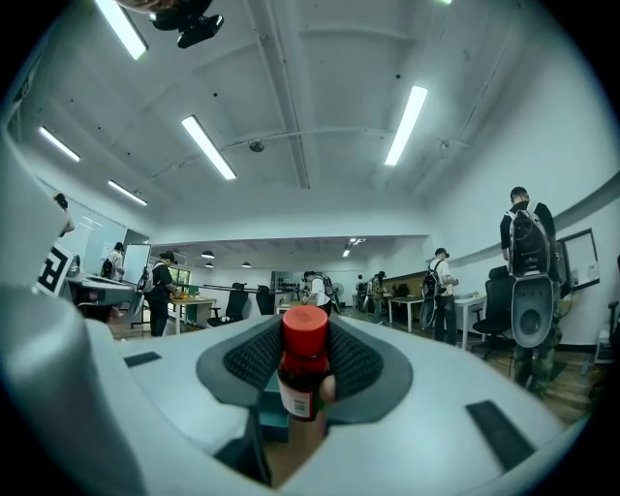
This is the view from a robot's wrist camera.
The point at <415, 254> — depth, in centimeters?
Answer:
Its depth is about 353 cm.
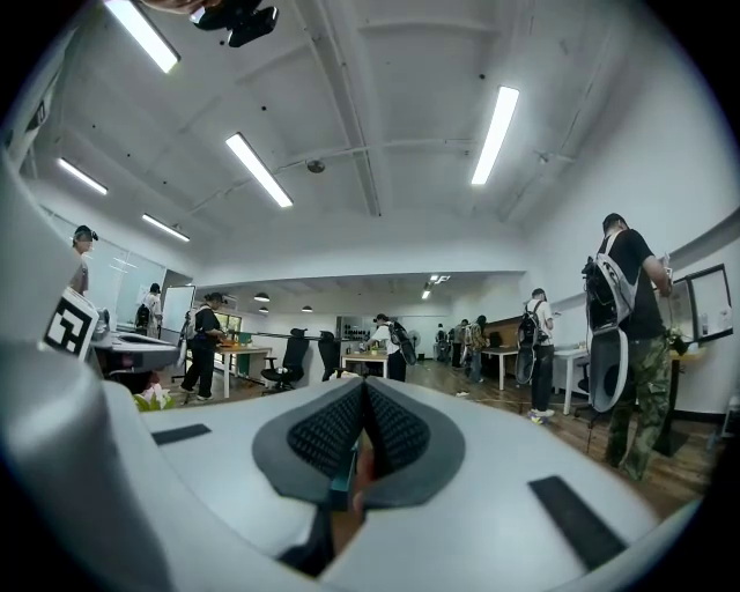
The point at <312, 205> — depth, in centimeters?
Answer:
Its depth is about 324 cm.
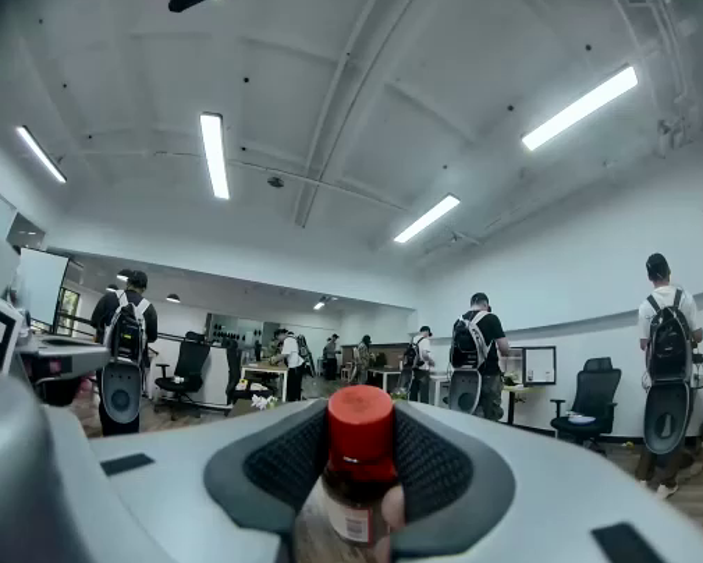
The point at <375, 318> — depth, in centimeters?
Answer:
Its depth is about 662 cm.
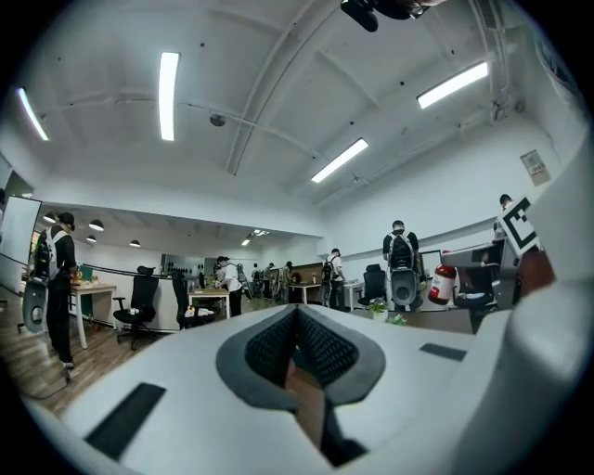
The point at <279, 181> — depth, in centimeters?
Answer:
Its depth is about 354 cm.
